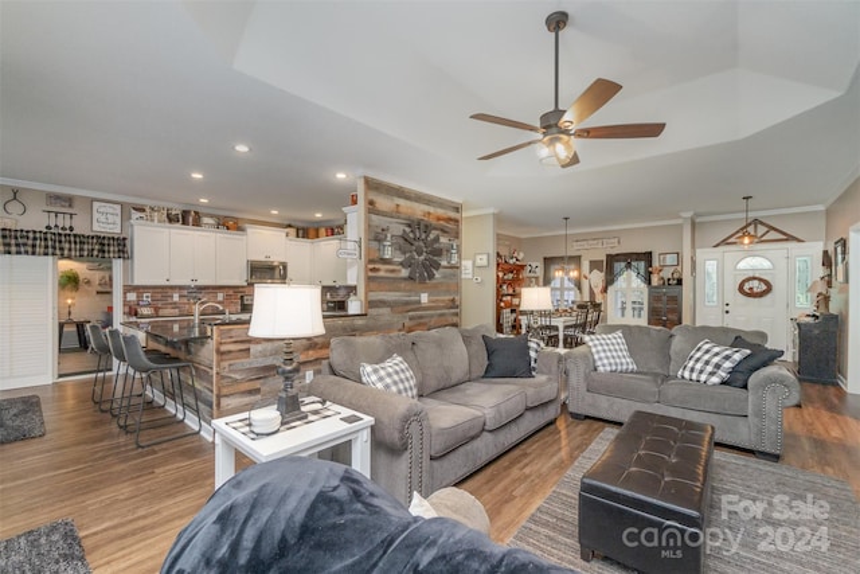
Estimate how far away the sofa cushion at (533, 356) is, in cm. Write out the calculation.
Endpoints: (532, 338), (535, 372)
Actual span ≈ 34.0 cm
Span in pixels = √((535 - 532)² + (372 - 338)²) = 34 px
Focal length ≈ 380 px
Distance from the camera = focal length × actual span / span in pixels = 380 × 34.0 / 34 = 380.0 cm
